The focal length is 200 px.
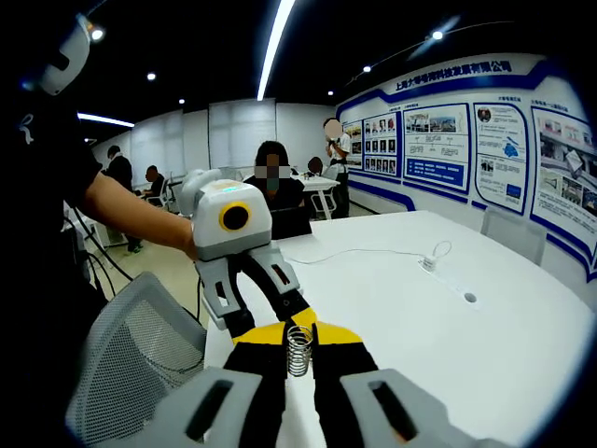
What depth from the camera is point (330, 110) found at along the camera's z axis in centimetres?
449.2

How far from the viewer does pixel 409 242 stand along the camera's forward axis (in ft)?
2.185

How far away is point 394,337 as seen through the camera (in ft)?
0.962

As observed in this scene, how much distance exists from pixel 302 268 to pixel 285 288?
1.240 ft

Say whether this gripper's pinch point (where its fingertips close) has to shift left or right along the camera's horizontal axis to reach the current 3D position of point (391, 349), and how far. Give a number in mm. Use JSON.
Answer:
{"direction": "right", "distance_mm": 151}

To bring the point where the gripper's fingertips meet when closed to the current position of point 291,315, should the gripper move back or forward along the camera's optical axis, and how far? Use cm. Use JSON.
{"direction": "forward", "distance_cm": 2.9}

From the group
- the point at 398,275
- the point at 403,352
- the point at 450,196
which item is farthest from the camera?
the point at 450,196

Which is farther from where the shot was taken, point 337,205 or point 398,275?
point 337,205

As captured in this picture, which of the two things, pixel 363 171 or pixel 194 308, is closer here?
pixel 194 308

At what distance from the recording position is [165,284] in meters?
1.632

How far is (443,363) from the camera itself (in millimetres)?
209

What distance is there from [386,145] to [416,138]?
727 mm

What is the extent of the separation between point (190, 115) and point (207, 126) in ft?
1.910

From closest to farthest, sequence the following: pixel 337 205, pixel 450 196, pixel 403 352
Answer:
1. pixel 403 352
2. pixel 450 196
3. pixel 337 205

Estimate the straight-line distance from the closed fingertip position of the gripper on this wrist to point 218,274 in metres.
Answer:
0.091

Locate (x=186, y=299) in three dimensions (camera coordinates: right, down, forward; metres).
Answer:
(-1.037, 0.610, 1.464)

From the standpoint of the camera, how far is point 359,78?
298.7 cm

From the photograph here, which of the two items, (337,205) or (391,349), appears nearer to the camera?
(391,349)

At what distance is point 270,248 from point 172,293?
1.880 meters

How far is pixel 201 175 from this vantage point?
0.545ft

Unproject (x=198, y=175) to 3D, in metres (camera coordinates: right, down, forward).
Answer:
(-0.100, -0.053, 0.165)

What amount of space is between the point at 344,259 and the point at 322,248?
10.1cm

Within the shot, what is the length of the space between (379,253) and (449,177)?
2093 millimetres

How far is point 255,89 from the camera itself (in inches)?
143.05

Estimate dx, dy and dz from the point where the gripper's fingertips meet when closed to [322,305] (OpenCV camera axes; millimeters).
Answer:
(39, 97, 271)

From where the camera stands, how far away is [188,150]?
3.866 m

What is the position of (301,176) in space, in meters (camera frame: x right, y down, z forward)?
(-0.003, -0.850, 3.006)
